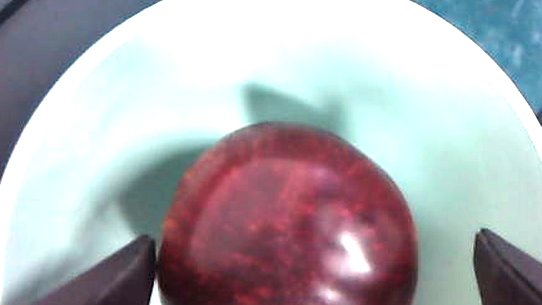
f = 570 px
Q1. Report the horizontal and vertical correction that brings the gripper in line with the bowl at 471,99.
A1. Move 3.6 centimeters right and 2.6 centimeters up to align with the bowl at 471,99.

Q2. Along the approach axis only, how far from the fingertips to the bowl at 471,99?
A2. 2.4 centimeters or so.

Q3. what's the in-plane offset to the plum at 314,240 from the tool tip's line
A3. You'd go 0.1 centimeters left and 0.8 centimeters up.

